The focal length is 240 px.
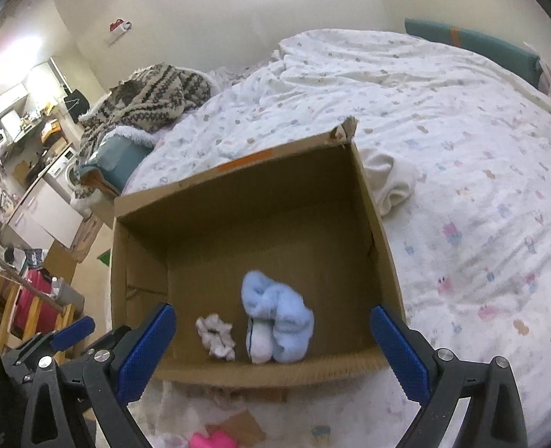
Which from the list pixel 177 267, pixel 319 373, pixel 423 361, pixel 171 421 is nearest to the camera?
pixel 423 361

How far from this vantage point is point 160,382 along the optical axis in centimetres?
23.1

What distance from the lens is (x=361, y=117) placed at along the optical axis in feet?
1.601

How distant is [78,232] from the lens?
2.050 m

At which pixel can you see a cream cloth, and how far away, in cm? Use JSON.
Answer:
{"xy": [391, 184], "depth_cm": 26.4}

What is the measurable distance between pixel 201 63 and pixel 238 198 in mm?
1555

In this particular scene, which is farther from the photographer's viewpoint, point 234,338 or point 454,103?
point 454,103

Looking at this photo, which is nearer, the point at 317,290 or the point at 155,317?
the point at 155,317

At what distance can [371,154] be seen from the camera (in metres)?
0.299

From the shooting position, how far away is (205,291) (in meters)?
0.291

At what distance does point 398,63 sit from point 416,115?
559mm

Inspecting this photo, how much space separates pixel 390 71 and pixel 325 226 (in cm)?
70.1

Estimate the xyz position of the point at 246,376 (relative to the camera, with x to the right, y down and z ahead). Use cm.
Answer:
(-2.5, 12.9, 17.0)

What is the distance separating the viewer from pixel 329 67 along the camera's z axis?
856 mm

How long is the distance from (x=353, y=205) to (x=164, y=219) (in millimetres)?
230

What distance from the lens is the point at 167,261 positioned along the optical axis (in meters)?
0.325

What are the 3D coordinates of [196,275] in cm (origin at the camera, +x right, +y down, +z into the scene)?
(-10.9, 6.9, 30.4)

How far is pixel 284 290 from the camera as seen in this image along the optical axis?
21.1 centimetres
